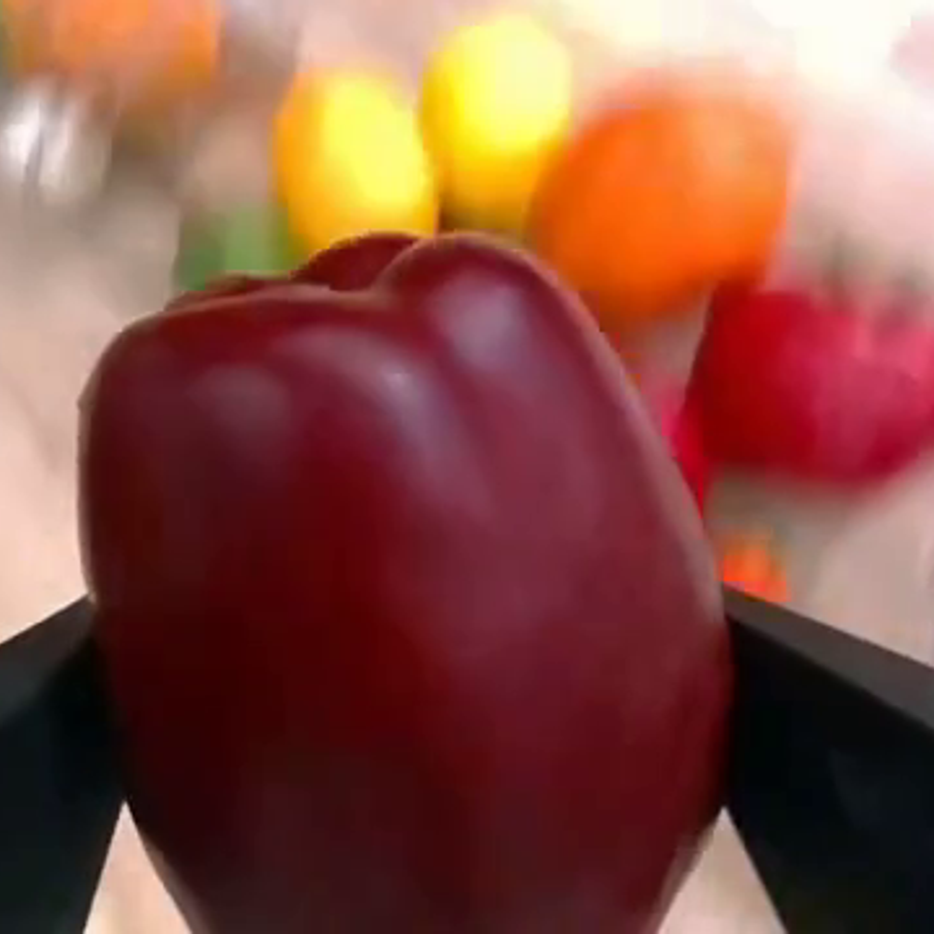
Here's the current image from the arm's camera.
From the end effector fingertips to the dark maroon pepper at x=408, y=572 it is 2in.
